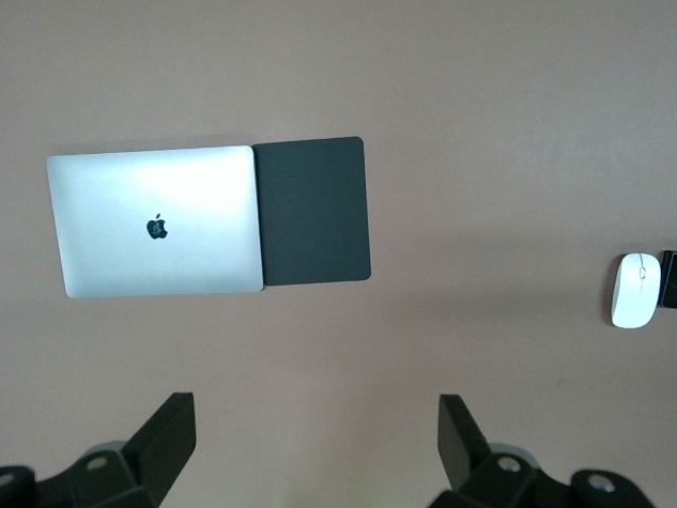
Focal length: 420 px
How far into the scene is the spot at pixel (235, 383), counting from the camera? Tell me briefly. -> 25.6 inches.
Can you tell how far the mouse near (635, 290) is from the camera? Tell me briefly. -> 23.1 inches from the camera.
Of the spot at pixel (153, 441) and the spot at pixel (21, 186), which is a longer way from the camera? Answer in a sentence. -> The more distant is the spot at pixel (21, 186).
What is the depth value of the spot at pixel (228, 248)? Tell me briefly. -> Approximately 24.1 inches.
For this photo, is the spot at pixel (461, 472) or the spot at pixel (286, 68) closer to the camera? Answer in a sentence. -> The nearer one is the spot at pixel (461, 472).
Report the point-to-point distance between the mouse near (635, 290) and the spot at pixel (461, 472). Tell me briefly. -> About 24.0 inches.
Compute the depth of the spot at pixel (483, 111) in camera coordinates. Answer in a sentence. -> It's about 22.9 inches away.
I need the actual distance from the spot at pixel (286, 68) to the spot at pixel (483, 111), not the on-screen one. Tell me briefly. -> Straight line: 11.2 inches.
